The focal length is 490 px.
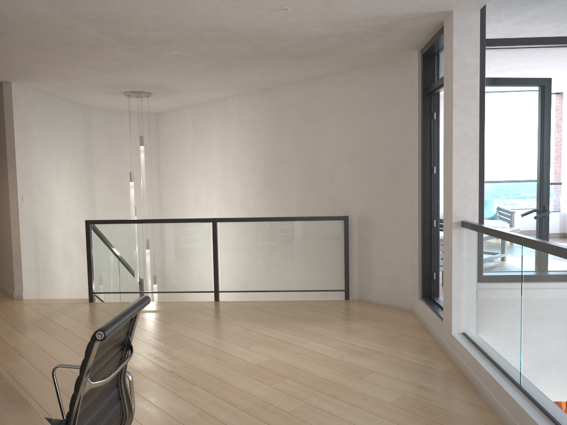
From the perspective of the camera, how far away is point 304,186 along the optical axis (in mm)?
6376

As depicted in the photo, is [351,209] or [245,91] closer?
[351,209]

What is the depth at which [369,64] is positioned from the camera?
5.45 metres

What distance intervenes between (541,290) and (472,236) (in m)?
1.08

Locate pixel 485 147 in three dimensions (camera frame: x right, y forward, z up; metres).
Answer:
(1.62, 3.94, 0.52)

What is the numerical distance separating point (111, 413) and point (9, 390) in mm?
391

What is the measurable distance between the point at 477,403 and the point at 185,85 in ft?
16.6

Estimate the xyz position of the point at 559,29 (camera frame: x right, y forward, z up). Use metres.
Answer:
(2.17, 3.86, 1.44)

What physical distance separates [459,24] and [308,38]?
1.30 metres

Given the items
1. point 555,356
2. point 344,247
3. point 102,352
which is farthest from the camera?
point 344,247

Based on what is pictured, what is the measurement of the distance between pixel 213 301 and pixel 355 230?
1.89 meters

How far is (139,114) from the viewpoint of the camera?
8.84 metres

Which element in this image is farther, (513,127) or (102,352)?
(513,127)

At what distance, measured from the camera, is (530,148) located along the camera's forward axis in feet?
12.9

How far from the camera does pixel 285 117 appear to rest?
6557 mm

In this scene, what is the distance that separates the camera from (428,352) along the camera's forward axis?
4052 millimetres

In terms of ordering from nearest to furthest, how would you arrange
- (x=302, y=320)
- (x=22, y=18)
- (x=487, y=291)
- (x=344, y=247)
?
(x=487, y=291)
(x=22, y=18)
(x=302, y=320)
(x=344, y=247)

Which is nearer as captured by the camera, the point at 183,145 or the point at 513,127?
the point at 513,127

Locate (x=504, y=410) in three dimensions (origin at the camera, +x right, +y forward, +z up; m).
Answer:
(1.28, 2.85, -1.15)

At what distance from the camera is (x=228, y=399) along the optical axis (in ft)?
10.7

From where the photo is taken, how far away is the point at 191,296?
28.1 ft

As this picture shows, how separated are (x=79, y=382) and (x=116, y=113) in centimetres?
771

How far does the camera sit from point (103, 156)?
842 cm
